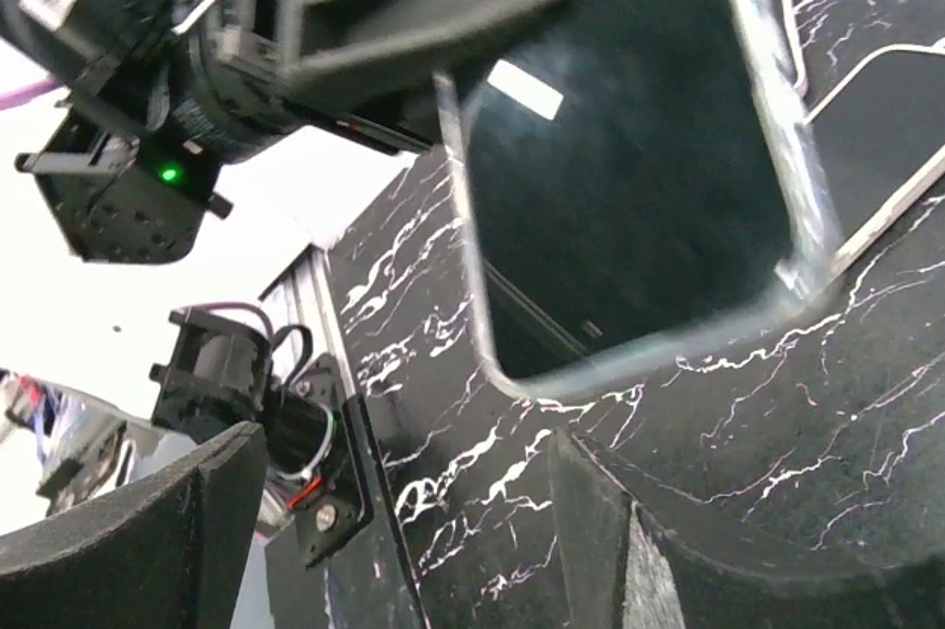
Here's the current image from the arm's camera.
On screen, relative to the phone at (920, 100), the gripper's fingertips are lower.
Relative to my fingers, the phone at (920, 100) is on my right.
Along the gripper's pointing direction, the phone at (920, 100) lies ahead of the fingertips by 20.5 cm.
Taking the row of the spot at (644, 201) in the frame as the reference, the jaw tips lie below it.
